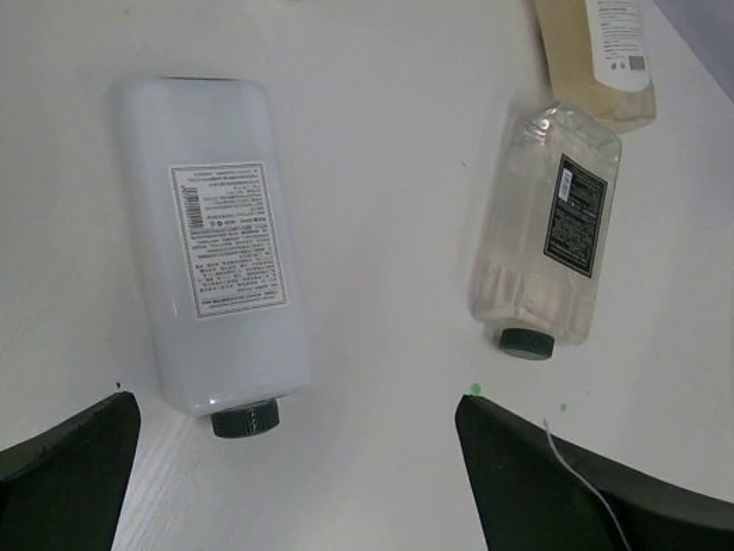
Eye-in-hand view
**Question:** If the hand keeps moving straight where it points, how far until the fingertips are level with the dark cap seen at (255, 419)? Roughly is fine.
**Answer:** 7 cm.

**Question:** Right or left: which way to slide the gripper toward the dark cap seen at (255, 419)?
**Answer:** Left.

